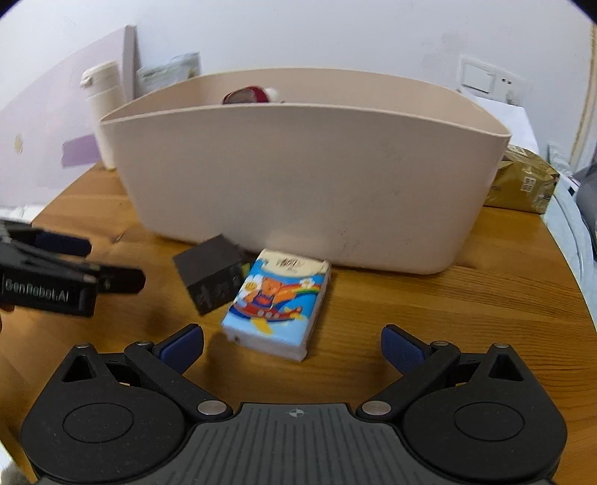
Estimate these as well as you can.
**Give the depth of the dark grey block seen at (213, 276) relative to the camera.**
roughly 16 cm

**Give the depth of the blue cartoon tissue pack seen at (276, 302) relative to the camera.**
roughly 16 cm

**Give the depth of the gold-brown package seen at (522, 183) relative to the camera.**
roughly 24 cm

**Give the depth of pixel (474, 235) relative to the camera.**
roughly 23 cm

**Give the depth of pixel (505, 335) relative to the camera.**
roughly 16 cm

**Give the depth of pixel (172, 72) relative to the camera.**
roughly 37 cm

